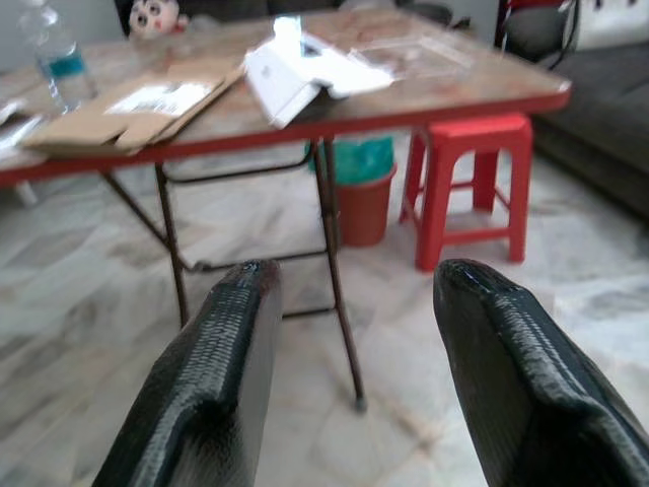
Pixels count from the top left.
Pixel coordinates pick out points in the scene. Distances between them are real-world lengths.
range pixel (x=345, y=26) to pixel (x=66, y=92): 20.8 in
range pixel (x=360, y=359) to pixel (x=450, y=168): 21.1 in
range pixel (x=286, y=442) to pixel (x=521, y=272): 31.7 in
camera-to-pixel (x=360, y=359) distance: 40.4 in
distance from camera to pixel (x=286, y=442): 34.8 in
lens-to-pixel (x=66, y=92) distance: 20.1 in
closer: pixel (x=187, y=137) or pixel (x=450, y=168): Pixel (x=187, y=137)
